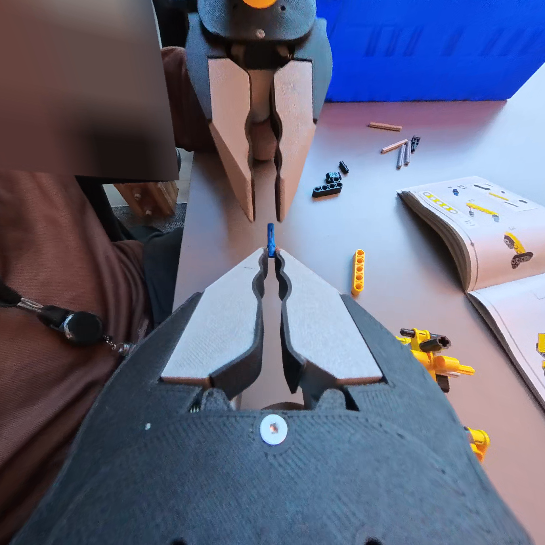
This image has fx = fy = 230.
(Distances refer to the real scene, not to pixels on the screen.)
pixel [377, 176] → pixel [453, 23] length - 177 millimeters
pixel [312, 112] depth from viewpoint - 145 millimeters
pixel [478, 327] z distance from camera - 174 millimeters
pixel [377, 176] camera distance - 249 millimeters
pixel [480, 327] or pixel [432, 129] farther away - pixel [432, 129]
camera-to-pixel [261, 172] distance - 249 millimeters
